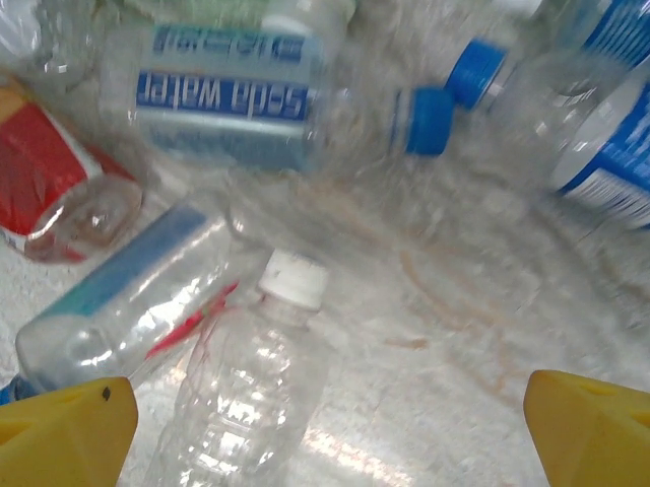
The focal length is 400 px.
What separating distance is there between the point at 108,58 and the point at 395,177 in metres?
0.150

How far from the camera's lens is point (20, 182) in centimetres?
17.4

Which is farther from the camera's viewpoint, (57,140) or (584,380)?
(57,140)

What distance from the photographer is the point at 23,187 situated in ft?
0.569

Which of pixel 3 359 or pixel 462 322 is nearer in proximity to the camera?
pixel 462 322

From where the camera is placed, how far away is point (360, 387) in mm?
216

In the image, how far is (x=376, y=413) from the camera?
21.4 cm

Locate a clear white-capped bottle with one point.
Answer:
[254,386]

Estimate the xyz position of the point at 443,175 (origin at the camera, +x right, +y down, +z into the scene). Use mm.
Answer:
(64, -38, 217)

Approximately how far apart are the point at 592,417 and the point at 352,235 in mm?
156

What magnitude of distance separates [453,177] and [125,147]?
190 millimetres

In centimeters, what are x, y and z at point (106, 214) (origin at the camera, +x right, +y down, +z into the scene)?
(-11.3, -1.5, 20.3)

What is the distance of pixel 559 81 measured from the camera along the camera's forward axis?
0.166 meters

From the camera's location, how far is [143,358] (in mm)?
182

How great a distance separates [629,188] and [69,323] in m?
0.247

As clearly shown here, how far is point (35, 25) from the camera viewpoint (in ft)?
0.619

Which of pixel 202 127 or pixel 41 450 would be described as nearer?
pixel 41 450

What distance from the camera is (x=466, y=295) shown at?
0.213 meters
